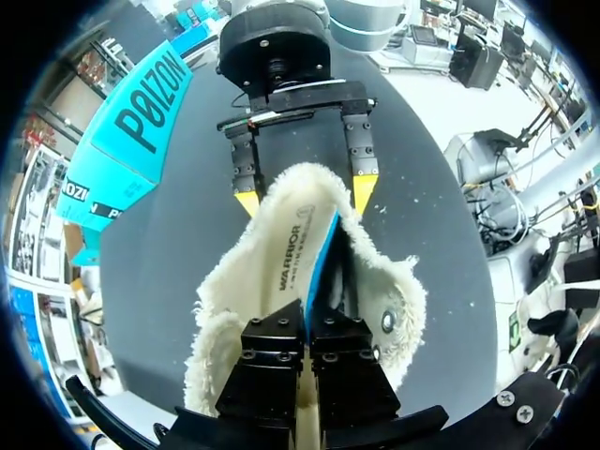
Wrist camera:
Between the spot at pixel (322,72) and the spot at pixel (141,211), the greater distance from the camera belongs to the spot at pixel (141,211).
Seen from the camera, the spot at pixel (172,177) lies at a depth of 9.4 inches.
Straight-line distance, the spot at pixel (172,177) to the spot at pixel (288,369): 11.5 inches.
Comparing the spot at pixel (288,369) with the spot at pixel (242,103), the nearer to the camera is the spot at pixel (288,369).
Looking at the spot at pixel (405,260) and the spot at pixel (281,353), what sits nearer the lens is the spot at pixel (281,353).
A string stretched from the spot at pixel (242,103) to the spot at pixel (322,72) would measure 7.6 inches.
